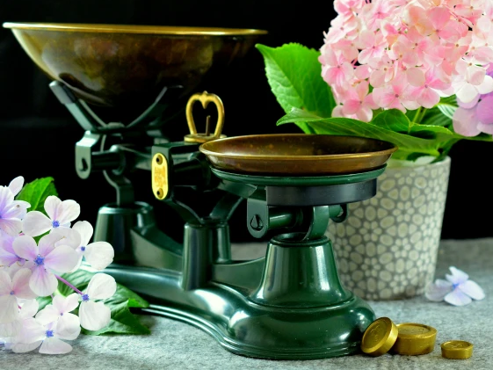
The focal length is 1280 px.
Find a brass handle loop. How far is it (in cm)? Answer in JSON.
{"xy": [191, 118], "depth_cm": 105.8}
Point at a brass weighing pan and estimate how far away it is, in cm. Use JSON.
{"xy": [298, 155], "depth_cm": 101.4}
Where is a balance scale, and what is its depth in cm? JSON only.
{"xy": [212, 189], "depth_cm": 103.6}
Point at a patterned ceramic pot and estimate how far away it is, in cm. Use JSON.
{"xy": [393, 233], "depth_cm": 108.9}
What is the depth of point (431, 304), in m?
1.10
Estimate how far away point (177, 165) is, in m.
1.02
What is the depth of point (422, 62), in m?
0.99
